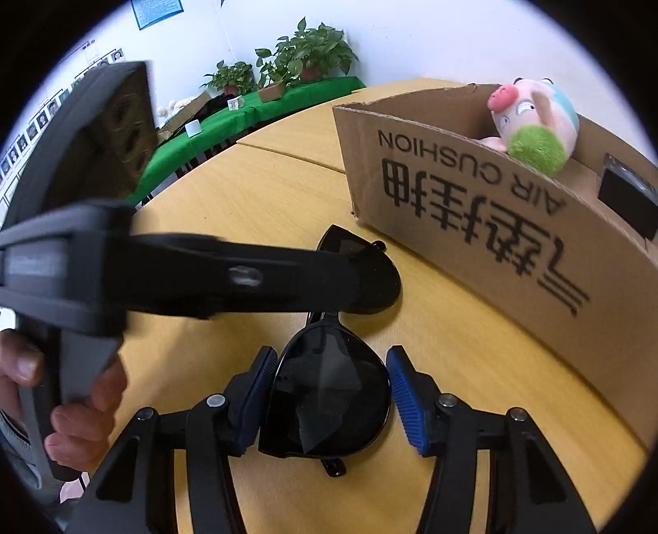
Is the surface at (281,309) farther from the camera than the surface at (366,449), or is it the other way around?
The surface at (366,449)

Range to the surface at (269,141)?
Approx. 38 cm

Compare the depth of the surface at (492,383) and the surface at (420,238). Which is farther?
The surface at (420,238)

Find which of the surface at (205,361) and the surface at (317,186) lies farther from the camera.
The surface at (317,186)

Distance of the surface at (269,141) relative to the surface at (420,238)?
Approx. 36 cm

